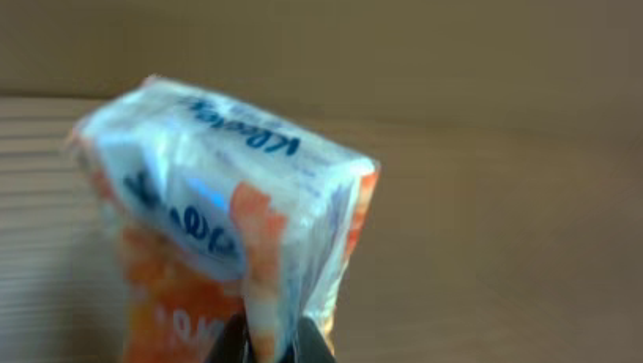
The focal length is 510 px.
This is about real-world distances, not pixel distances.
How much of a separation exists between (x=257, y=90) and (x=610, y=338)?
0.270m

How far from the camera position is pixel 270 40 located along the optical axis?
25.6 cm

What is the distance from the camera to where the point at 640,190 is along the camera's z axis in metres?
0.411

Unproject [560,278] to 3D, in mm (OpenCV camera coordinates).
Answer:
(151, 61, 344)

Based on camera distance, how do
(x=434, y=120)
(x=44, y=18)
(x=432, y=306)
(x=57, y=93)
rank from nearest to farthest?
1. (x=44, y=18)
2. (x=57, y=93)
3. (x=432, y=306)
4. (x=434, y=120)

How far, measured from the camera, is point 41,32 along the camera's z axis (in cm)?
21.1

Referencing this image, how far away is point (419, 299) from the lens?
0.294 meters

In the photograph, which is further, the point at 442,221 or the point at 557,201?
the point at 557,201

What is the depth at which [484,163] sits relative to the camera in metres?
0.351

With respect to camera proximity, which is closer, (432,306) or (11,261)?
(11,261)

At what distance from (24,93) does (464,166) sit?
262 mm

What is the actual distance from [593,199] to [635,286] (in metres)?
0.063

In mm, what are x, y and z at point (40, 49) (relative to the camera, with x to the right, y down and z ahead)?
(-129, -60, 220)

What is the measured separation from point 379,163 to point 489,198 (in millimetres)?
82

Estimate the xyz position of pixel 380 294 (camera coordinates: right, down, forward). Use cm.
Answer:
(3.1, 6.0, 28.4)

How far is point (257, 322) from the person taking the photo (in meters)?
0.081

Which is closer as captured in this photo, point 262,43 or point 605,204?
point 262,43

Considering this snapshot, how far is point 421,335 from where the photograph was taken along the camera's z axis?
0.939ft

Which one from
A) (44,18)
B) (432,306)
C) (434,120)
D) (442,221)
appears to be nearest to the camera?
(44,18)

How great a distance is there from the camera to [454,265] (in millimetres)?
312

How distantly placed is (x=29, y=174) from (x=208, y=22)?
110 millimetres

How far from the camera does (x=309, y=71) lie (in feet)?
0.926

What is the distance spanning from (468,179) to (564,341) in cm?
11.2
